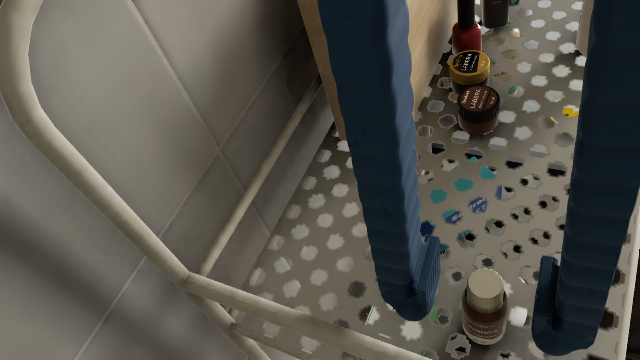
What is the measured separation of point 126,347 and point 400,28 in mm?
290

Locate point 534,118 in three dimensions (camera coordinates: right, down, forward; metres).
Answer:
(0.192, -0.055, 0.459)

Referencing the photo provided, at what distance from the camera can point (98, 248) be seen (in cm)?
31.3

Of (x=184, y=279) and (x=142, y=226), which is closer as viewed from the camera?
(x=142, y=226)

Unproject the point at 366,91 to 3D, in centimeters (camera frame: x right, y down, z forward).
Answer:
(1.7, -3.2, 18.6)

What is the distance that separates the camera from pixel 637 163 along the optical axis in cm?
16.8

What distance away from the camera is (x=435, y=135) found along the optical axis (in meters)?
0.474

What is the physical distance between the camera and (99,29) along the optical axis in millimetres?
282

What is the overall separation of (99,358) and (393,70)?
0.275 meters

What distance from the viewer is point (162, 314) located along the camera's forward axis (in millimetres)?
379

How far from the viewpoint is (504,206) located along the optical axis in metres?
0.413

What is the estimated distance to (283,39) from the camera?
1.468 feet

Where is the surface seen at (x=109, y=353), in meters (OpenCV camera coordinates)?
(-0.139, 0.115, 0.339)

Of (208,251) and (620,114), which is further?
(208,251)

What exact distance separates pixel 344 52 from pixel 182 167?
222 mm

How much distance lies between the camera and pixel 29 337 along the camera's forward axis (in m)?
0.283

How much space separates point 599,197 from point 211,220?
292 mm

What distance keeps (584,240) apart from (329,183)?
10.92 inches

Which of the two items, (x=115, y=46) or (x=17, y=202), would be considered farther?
(x=115, y=46)

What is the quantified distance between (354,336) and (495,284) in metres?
0.089

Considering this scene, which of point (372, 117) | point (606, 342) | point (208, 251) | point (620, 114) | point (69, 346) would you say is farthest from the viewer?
point (208, 251)

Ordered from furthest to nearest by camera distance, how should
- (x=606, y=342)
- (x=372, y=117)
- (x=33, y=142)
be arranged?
(x=606, y=342) → (x=33, y=142) → (x=372, y=117)

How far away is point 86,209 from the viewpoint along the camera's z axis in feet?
0.982
